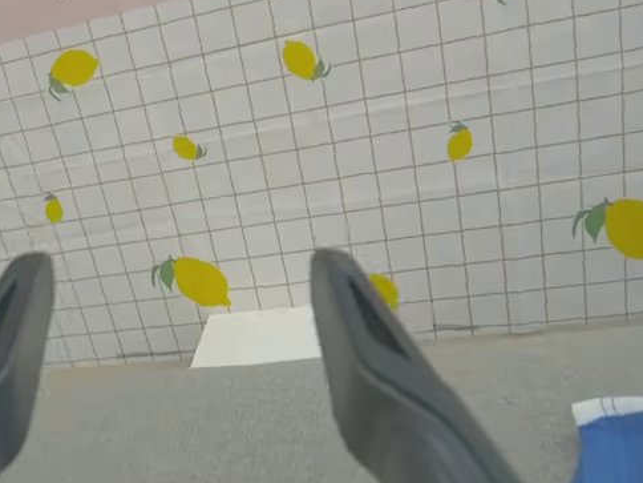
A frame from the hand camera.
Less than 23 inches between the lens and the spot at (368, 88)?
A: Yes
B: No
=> B: No
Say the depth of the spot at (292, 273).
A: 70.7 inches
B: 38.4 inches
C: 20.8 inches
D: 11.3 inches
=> B: 38.4 inches
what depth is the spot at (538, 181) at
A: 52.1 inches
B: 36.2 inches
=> B: 36.2 inches
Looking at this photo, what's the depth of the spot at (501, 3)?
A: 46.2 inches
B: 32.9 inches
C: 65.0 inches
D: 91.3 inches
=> B: 32.9 inches
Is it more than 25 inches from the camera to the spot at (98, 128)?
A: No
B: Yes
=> B: Yes
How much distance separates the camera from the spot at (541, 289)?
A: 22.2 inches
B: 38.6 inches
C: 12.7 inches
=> B: 38.6 inches
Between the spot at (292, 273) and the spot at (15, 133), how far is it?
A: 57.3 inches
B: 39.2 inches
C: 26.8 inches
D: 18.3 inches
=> D: 18.3 inches
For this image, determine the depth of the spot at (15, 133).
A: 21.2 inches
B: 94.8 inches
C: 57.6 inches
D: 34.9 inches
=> D: 34.9 inches
